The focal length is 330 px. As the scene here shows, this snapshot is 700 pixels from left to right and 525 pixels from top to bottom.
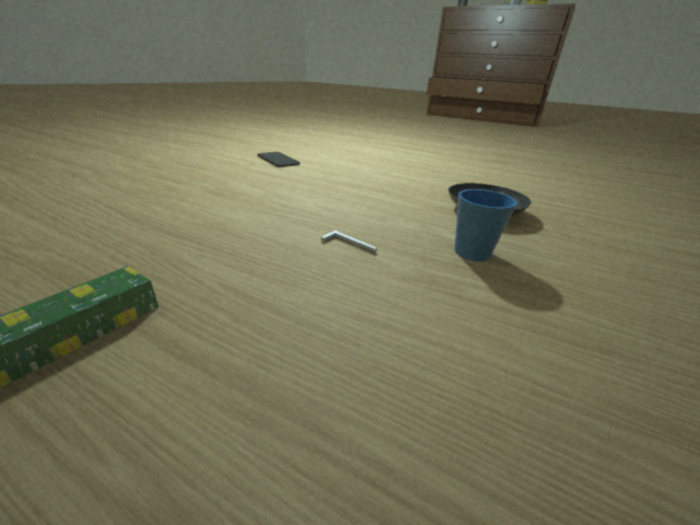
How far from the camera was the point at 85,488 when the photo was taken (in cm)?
21.6

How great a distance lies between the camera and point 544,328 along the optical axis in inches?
14.79

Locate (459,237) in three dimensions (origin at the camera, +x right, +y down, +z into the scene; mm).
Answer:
(165, -37, 500)

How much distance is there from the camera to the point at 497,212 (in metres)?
0.451

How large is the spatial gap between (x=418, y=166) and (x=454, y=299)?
2.143 feet

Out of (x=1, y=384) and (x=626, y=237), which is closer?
(x=1, y=384)

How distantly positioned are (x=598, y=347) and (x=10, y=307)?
63.4cm

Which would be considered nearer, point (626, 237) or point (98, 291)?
point (98, 291)

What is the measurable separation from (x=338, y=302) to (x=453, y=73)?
2.028 meters

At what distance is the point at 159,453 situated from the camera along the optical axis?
23.7 cm

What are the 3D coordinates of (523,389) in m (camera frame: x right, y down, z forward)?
(0.156, 0.115, 0.301)

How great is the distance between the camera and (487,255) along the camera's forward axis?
498 mm

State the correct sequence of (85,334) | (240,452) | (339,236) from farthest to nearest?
(339,236) → (85,334) → (240,452)

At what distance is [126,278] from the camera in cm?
35.5

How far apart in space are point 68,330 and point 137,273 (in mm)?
81

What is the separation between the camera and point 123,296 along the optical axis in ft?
1.104

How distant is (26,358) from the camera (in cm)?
28.4

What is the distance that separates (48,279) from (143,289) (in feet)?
0.536

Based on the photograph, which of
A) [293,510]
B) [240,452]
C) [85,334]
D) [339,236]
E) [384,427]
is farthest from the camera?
[339,236]

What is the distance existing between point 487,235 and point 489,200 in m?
0.073

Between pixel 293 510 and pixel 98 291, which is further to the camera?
pixel 98 291

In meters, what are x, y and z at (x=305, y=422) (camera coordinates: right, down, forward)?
(-0.035, 0.126, 0.263)

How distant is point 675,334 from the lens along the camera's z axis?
37.9cm
